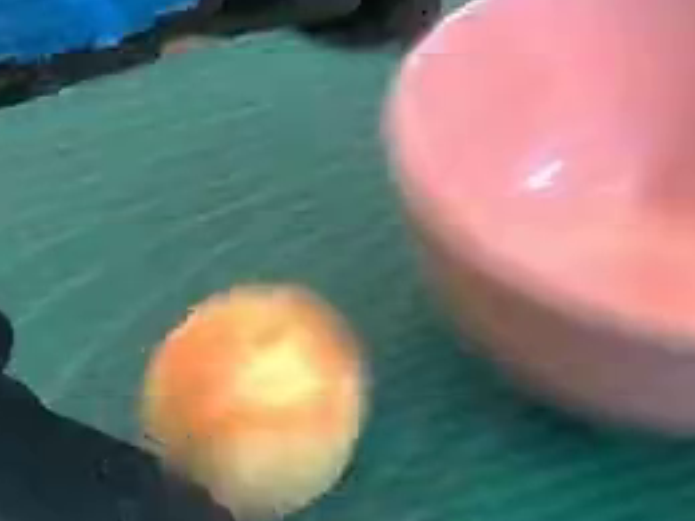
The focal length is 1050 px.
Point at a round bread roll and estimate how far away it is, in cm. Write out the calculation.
Pixel: (257, 383)
Edge pixels: (176, 327), (347, 461)
Size in pixels = √((347 − 176)² + (461 − 327)²) = 217 px
True size ≈ 7.4 cm
Depth = focal length × true size ÷ size in pixels = 1050 × 7.4 ÷ 217 = 35.8 cm
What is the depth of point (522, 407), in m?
0.39
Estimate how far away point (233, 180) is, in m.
0.49
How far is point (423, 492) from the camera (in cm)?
36.9
